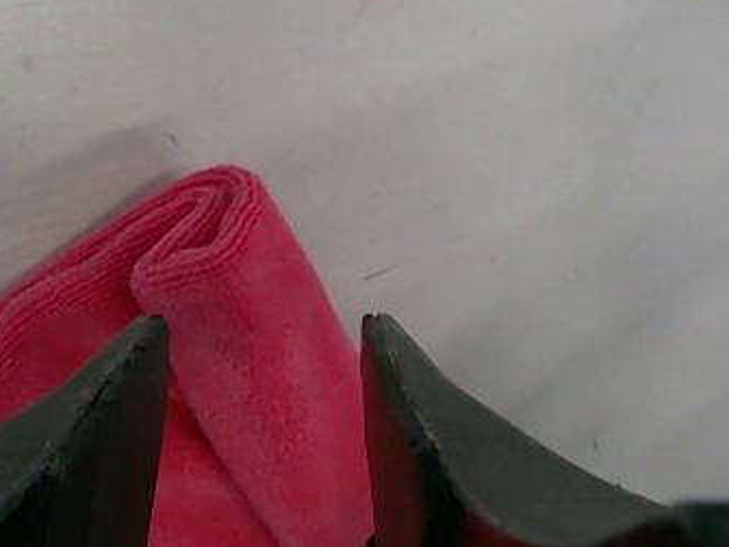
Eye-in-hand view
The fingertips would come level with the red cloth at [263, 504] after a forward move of 0.5 centimetres.
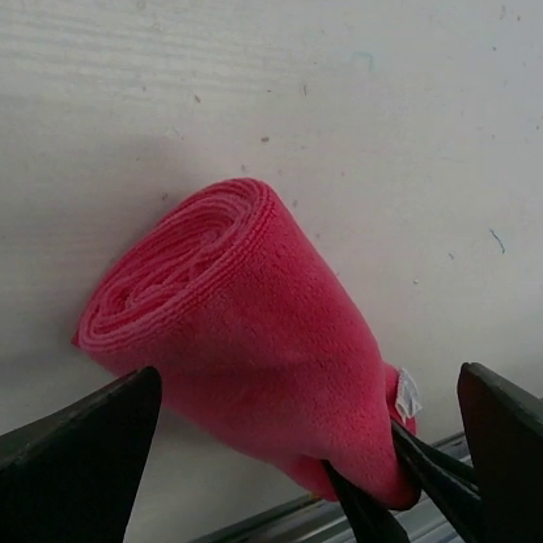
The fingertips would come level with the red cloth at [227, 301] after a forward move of 1.5 centimetres.
